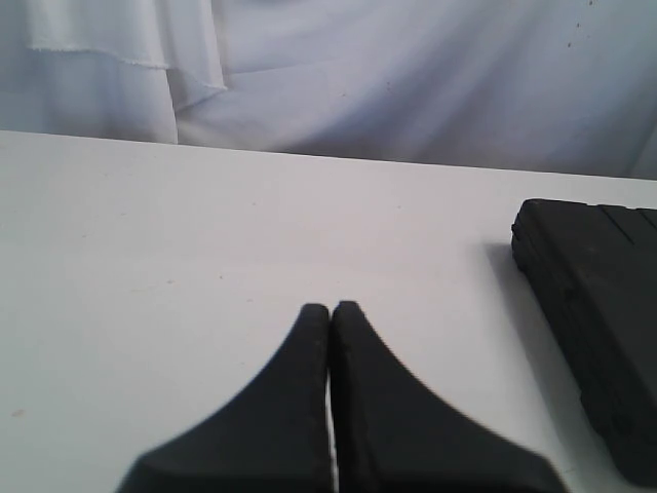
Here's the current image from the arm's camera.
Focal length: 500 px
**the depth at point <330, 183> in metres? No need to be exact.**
0.60 metres.

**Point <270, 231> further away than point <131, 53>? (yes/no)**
No.

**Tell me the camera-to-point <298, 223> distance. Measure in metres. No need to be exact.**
0.52 metres.

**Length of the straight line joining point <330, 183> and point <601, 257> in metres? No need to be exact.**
0.30 metres.

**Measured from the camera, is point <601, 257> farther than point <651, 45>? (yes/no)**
No.

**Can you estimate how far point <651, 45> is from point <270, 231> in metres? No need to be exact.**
0.68 metres.

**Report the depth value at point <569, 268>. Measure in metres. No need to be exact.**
0.38 metres.

